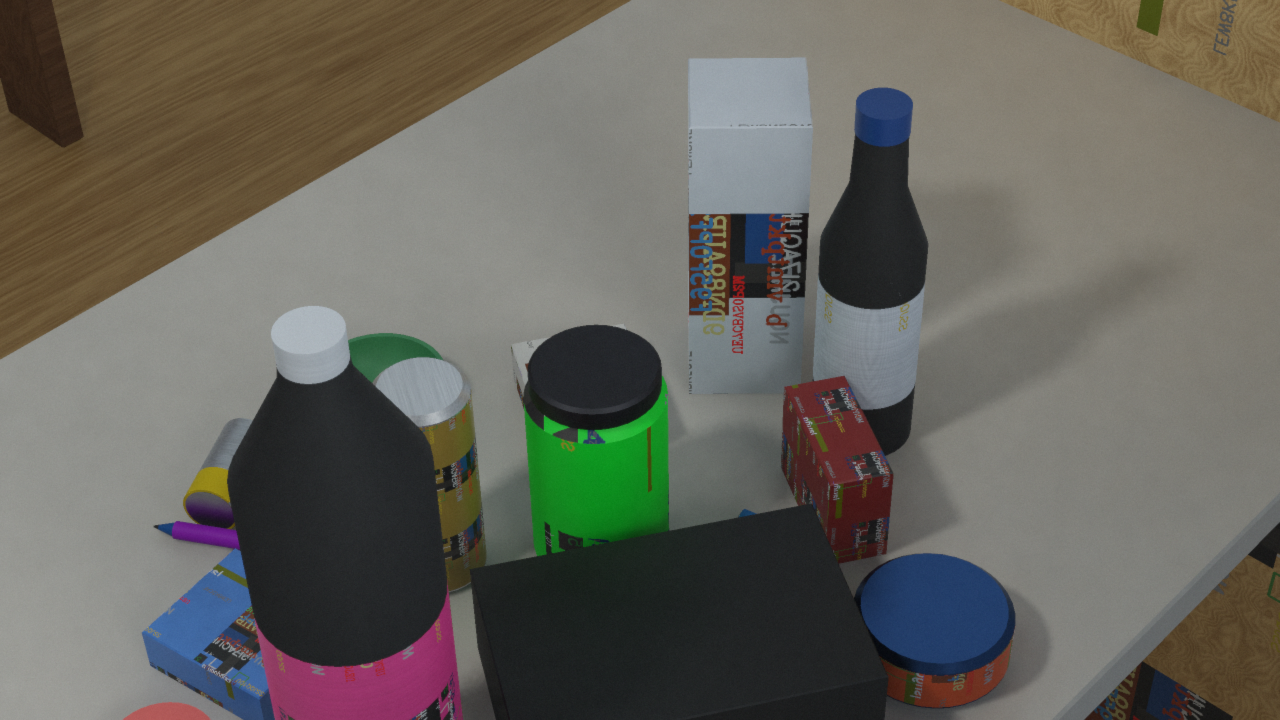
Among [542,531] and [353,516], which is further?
[542,531]

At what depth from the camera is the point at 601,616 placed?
104.8 centimetres

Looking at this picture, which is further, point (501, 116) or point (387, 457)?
point (501, 116)

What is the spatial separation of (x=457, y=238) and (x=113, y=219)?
1.422 metres

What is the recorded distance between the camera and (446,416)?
3.483 ft

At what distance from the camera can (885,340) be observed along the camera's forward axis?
1.161 m

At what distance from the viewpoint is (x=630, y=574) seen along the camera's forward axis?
106.9 centimetres

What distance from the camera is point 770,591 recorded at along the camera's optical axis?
3.474 feet

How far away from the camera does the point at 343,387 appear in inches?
33.25

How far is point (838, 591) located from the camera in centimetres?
105.8

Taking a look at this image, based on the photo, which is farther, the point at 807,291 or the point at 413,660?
the point at 807,291

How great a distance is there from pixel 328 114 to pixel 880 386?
180.5 cm

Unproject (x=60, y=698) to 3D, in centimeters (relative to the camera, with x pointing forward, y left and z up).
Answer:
(109.5, 30.6, -17.9)

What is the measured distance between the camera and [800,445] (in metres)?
1.162

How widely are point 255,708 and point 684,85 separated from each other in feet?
2.082

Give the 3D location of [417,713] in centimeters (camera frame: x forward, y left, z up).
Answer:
(94.5, 10.1, -16.1)

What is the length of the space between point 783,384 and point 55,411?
44.3 cm

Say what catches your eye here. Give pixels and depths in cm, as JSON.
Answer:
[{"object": "can", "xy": [938, 628], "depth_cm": 107.6}, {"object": "box", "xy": [747, 222], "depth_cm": 117.8}]
